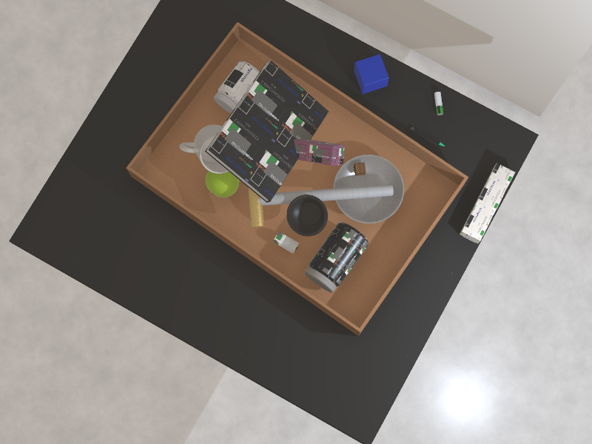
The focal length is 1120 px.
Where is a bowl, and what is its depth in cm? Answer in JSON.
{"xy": [307, 215], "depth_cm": 234.7}
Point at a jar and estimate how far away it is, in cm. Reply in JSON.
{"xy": [235, 86], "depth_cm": 239.1}
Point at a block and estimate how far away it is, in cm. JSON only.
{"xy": [371, 74], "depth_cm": 240.8}
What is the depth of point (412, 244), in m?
2.387
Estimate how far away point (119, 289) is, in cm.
237.3
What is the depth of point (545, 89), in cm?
290.4
